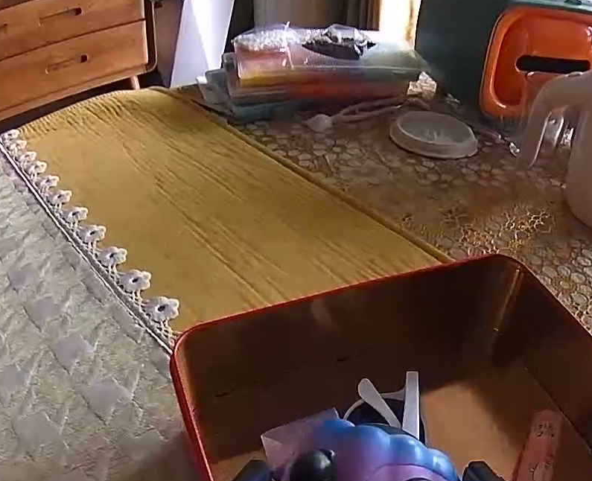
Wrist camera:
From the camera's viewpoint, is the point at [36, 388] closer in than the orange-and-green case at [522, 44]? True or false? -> true
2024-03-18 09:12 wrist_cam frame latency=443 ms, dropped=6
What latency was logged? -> The logged latency was 443 ms.
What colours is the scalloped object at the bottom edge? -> Blue and purple.
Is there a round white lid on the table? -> Yes, a round white lid is lying on the patterned tablecloth.
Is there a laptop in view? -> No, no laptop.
